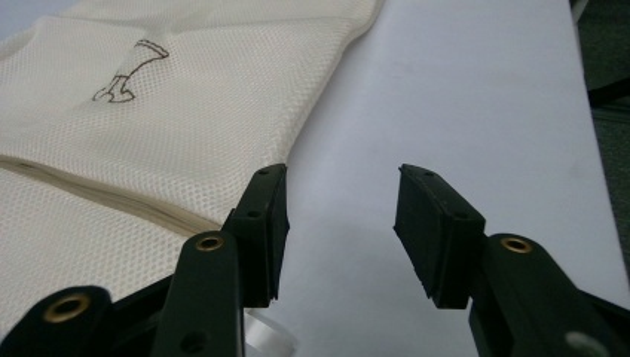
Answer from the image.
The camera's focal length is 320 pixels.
Let me know the depth of point <248, 148>. In cm, please. 22.3
Let me know the depth of point <109, 274>. In cm, please. 17.5
Let me know the depth of point <425, 72>. In cm, please. 25.4
Let me know the depth of point <51, 201>. In cm, please. 21.0
Let me know the depth of point <333, 261>. In cm, please. 16.9
Let me know the depth of point <409, 29>. In cm, please. 29.5
the depth at point <415, 241>? In cm, please. 9.1
